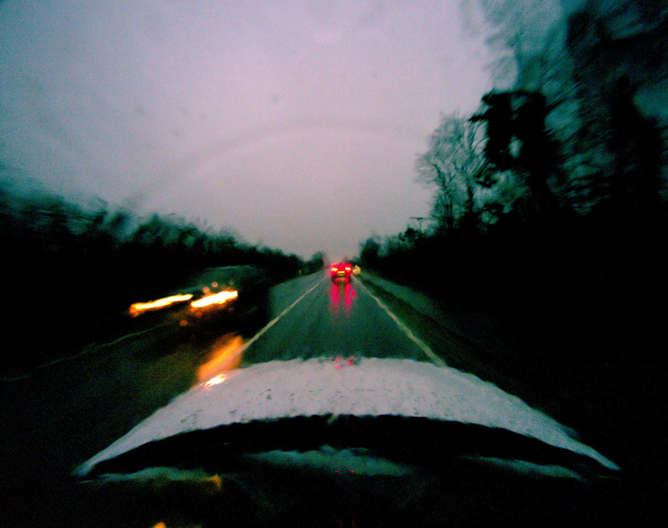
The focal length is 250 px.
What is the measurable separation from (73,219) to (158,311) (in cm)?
1355

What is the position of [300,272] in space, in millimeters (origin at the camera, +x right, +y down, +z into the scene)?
(-5666, 1505, 37344)

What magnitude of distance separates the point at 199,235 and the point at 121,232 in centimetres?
900

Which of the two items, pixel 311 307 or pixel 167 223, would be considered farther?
pixel 167 223

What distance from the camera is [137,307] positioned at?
11.8 m

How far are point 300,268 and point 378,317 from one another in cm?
3100

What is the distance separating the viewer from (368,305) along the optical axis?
30.2ft

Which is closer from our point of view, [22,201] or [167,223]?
[22,201]

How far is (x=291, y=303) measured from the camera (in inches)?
371

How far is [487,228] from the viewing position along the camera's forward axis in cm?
3169

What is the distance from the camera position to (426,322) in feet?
22.7

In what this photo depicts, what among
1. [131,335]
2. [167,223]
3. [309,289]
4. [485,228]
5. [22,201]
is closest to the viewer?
[131,335]

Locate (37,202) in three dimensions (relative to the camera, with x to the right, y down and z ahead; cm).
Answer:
(-2173, -425, 1805)

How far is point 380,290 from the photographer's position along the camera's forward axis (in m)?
15.1

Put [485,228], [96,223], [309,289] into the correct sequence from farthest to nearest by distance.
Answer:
[485,228] → [96,223] → [309,289]

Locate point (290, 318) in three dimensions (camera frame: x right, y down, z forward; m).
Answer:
(-1.39, 1.58, 7.22)

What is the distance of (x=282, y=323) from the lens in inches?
265

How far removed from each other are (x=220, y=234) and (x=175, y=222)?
15700 mm

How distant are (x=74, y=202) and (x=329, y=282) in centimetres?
2066

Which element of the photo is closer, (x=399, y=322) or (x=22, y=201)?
(x=399, y=322)

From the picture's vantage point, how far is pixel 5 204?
14.2 meters

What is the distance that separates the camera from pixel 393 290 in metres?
16.3

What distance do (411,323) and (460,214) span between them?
29.0 meters
